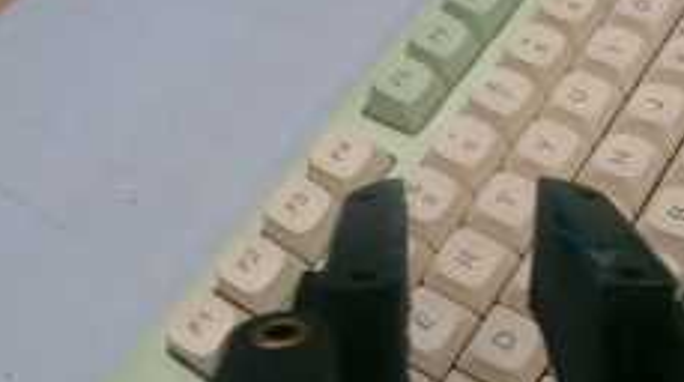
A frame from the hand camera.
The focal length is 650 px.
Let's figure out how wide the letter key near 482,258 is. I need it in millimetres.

17 millimetres

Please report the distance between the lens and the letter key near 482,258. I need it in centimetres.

15.5 centimetres

